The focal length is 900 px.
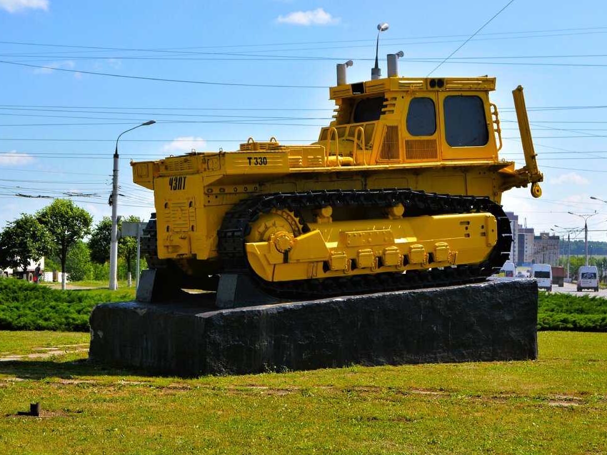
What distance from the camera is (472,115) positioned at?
1729 cm

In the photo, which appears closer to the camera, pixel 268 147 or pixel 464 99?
pixel 268 147

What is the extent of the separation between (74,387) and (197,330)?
196cm

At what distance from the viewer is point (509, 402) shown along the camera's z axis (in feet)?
38.6

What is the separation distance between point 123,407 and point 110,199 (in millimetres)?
29824

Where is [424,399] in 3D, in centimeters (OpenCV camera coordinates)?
(159, 225, 1173)

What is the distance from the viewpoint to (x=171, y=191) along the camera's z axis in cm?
1494

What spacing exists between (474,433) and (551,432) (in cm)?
91

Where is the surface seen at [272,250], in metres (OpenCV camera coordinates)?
(-0.50, 0.38, 14.41)

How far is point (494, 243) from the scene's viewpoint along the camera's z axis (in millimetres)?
17144

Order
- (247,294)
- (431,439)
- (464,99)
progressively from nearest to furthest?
(431,439) < (247,294) < (464,99)

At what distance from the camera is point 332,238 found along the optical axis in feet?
49.6

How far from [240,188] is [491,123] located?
557 centimetres

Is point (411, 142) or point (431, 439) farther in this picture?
point (411, 142)

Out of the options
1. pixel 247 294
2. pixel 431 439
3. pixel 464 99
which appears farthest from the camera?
pixel 464 99

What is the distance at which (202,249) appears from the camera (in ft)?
47.3

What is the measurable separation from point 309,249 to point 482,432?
5551mm

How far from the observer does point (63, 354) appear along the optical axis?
17071 mm

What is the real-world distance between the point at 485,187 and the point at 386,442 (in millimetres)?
9257

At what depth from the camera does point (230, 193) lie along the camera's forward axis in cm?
1462

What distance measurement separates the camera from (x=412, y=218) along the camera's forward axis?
16.1 m

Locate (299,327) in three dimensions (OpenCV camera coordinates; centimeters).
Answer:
(-7, 157, 1415)
